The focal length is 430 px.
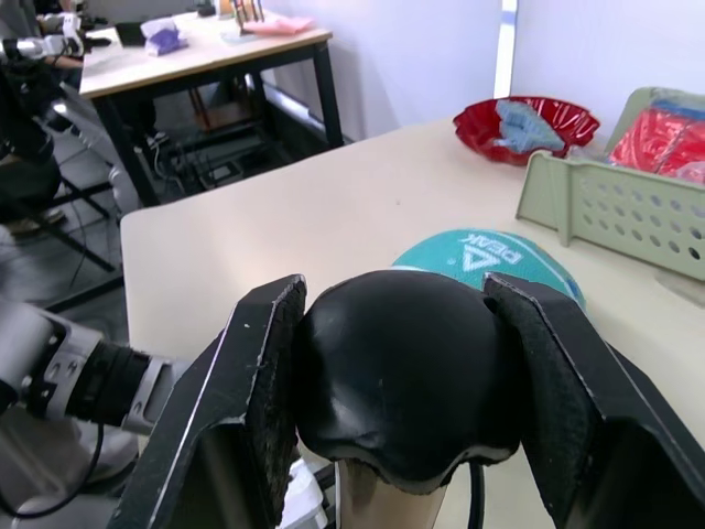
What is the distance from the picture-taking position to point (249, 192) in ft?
2.46

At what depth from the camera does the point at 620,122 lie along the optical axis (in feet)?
2.04

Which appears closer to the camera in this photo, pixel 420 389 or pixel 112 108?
pixel 420 389

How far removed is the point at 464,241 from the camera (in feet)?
1.03

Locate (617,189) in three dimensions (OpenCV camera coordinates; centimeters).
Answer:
(28.4, -7.5, 45.4)

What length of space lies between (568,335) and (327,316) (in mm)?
41

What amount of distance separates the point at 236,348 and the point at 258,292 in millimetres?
19

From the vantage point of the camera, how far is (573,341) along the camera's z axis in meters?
0.07

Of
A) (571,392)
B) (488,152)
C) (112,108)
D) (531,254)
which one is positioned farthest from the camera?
(112,108)

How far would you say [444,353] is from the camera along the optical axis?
0.237ft

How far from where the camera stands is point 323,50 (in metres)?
1.45

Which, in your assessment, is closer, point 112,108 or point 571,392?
point 571,392

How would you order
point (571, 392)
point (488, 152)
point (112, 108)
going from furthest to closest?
point (112, 108), point (488, 152), point (571, 392)

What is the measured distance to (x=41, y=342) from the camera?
0.30 meters

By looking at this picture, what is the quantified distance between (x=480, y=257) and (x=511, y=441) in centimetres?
23.7

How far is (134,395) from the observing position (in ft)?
1.04

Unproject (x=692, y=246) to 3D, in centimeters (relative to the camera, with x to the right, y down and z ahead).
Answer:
(34.4, -1.3, 42.6)

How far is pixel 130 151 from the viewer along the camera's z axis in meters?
1.39

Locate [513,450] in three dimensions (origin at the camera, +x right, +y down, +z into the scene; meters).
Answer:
(0.029, 0.033, 0.075)

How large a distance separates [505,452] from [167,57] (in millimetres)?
1663

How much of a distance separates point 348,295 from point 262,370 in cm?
2.5

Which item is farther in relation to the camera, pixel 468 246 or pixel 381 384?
pixel 468 246

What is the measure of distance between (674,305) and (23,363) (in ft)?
1.93
